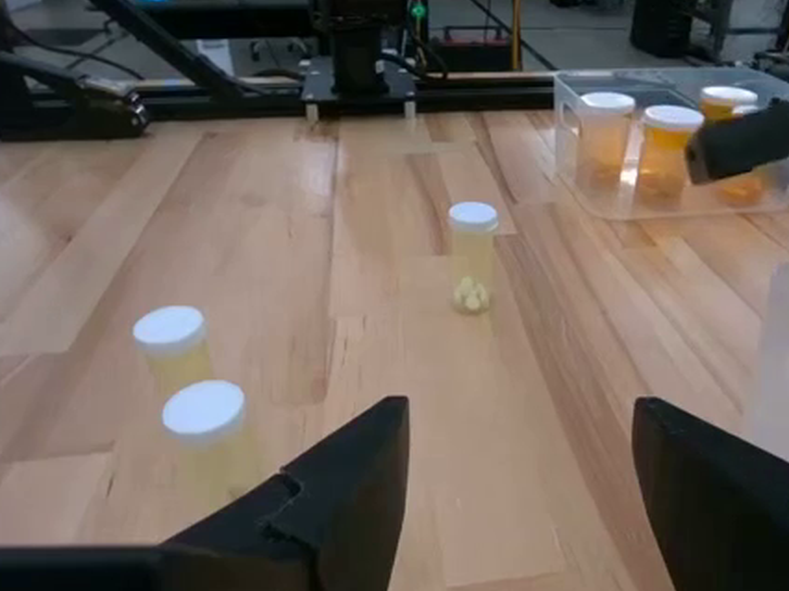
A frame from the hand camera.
What does the white cap at [206, 406] measure across, in centimetres? Answer: 2.7
